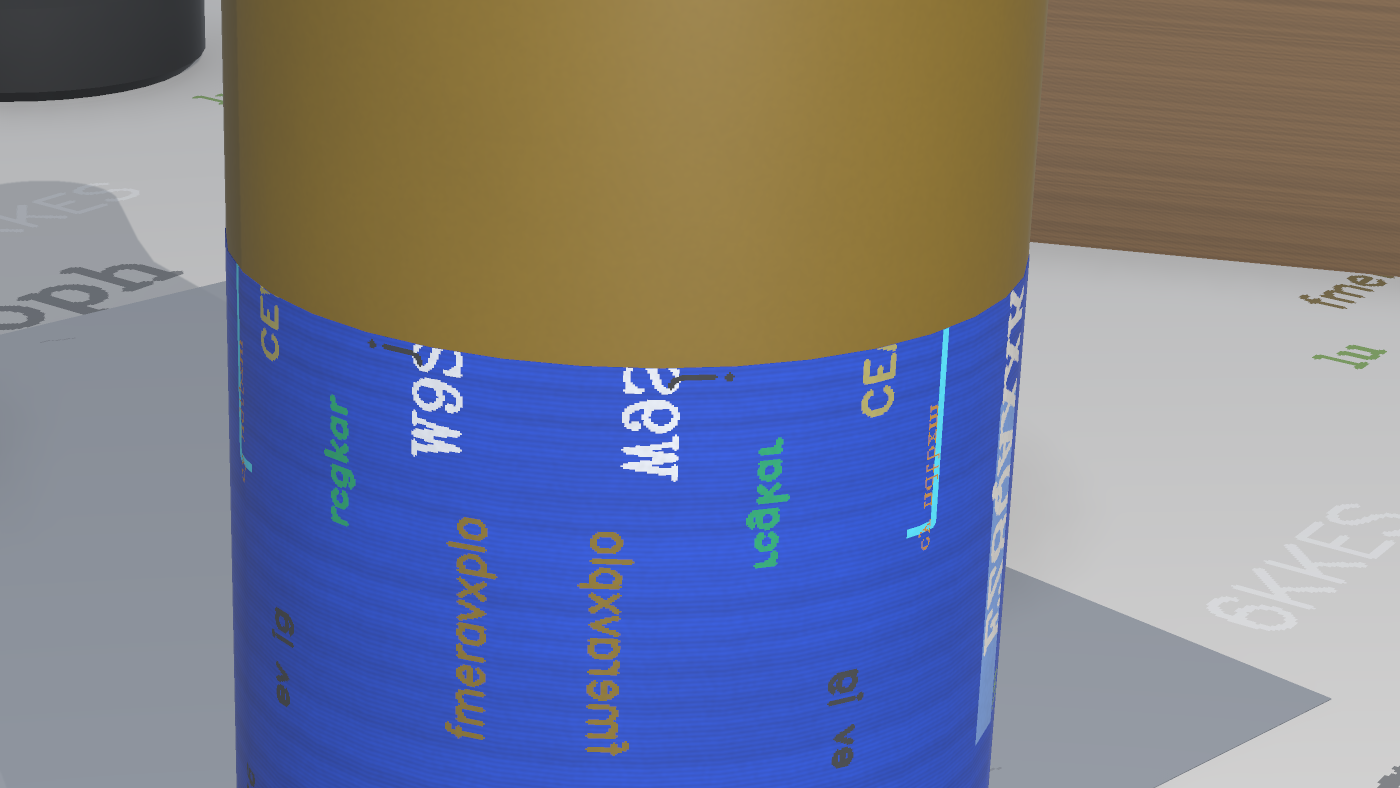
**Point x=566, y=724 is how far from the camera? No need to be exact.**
30 cm.

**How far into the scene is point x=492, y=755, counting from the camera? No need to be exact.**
31 cm.

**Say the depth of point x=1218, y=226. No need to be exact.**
84 cm.

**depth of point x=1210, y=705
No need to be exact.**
58 cm.

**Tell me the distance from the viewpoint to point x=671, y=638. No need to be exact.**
30 cm.

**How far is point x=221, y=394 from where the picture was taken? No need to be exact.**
72 cm.

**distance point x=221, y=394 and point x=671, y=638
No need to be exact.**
43 cm.

